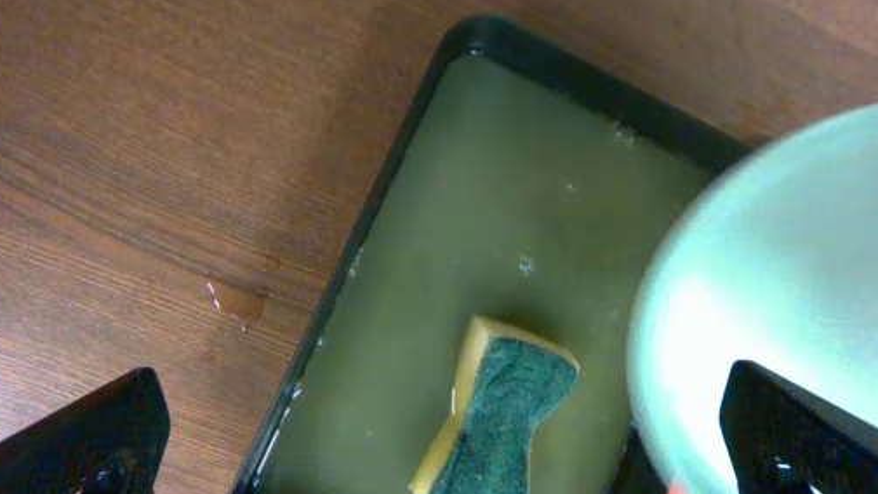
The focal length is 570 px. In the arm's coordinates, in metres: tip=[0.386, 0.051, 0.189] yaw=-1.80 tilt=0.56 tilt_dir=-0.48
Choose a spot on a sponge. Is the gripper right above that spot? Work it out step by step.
Sponge: at (518, 371)
Going straight down, the gripper lands at: (387, 292)
Error right in the image ≈ 0.062 m
Error up in the image ≈ -0.035 m
Image right, in the arm's axes = (cos(yaw), sin(yaw)) = (cos(-1.80), sin(-1.80)) = (-0.227, -0.974)
Image up, in the arm's axes = (-sin(yaw), cos(yaw)) = (0.974, -0.227)
Move = error right * image right + error up * image up = 0.062 * (-0.227, -0.974) + (-0.035) * (0.974, -0.227) = (-0.048, -0.052) m
New position = tip + move = (0.386, 0.051) + (-0.048, -0.052) = (0.338, -0.001) m
Distance to move = sqrt((-0.048)^2 + (-0.052)^2) = 0.071 m
Lined up (within 0.02 m)? 0.071 >= 0.02, so no
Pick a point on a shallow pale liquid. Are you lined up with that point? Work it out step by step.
Shallow pale liquid: at (534, 204)
Going straight down, the gripper lands at: (387, 292)
Error right in the image ≈ 0.078 m
Error up in the image ≈ 0.047 m
Image right, in the arm's axes = (cos(yaw), sin(yaw)) = (cos(-1.80), sin(-1.80)) = (-0.227, -0.974)
Image up, in the arm's axes = (-sin(yaw), cos(yaw)) = (0.974, -0.227)
Move = error right * image right + error up * image up = 0.078 * (-0.227, -0.974) + 0.047 * (0.974, -0.227) = (0.028, -0.087) m
New position = tip + move = (0.386, 0.051) + (0.028, -0.087) = (0.414, -0.036) m
Distance to move = sqrt(0.028^2 + (-0.087)^2) = 0.091 m
Lined up (within 0.02 m)? 0.091 >= 0.02, so no
